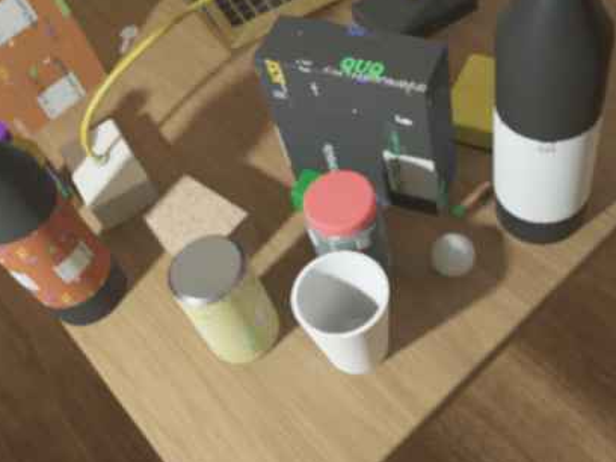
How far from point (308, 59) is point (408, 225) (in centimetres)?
20.3

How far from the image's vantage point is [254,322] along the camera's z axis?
0.659 metres

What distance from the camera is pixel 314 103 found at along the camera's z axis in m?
0.674

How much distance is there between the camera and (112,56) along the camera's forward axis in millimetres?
977

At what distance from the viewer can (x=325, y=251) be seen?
0.649m

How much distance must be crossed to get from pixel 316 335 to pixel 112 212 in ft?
1.021

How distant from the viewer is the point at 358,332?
589 millimetres

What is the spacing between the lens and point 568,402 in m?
1.276

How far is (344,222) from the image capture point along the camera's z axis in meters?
0.616

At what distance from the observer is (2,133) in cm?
74.2

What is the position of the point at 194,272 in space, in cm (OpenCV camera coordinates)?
(-9.1, 3.3, 62.3)

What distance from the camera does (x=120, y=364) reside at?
0.733 metres

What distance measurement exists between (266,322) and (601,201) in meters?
0.343

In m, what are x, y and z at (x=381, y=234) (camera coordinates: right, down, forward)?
(0.063, 0.003, 0.652)

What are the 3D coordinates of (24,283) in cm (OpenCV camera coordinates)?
(-24.9, 4.5, 70.0)
